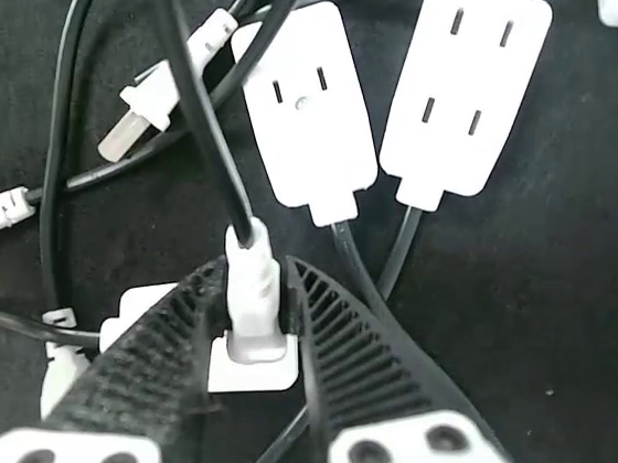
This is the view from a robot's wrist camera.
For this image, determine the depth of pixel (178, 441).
8.1 cm
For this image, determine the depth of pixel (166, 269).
15.4 cm
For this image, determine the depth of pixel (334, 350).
10.0 cm
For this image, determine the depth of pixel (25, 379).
16.3 cm
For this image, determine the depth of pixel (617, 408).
14.6 cm
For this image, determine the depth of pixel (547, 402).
14.7 cm
